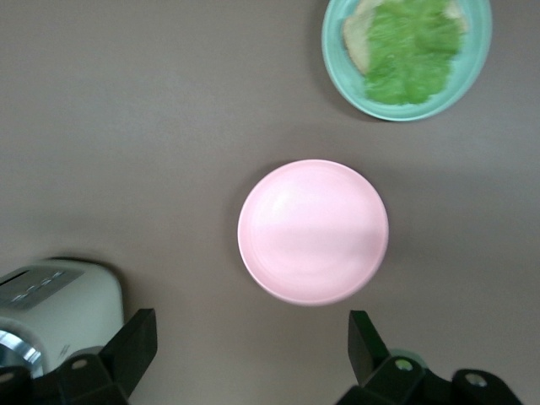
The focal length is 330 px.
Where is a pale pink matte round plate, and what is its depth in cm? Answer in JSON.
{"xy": [313, 232], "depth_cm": 45.7}
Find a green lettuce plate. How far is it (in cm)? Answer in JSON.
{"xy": [407, 54], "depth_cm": 38.7}
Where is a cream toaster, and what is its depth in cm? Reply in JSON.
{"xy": [52, 296], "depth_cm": 36.4}
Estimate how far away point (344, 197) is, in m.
0.444
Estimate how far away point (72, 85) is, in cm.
42.5
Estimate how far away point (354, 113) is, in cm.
43.1
